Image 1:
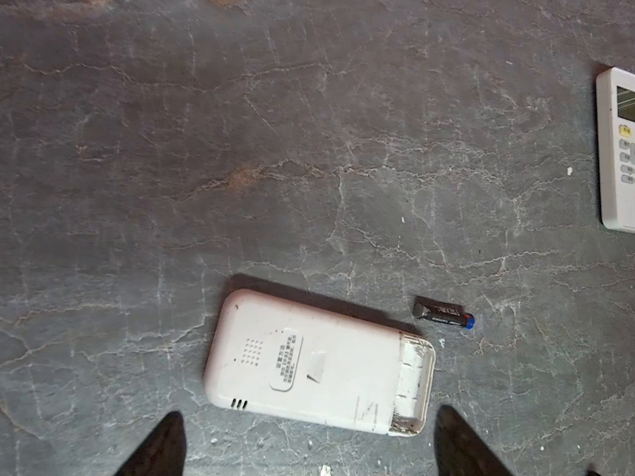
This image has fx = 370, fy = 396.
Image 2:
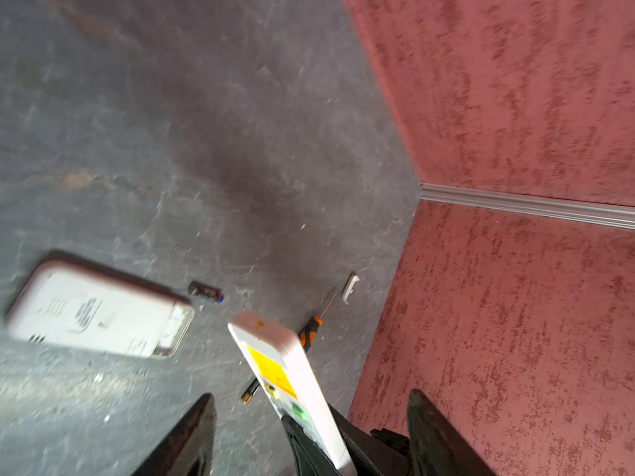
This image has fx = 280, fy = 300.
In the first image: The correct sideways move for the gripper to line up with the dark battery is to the right.
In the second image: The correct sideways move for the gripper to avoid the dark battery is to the right.
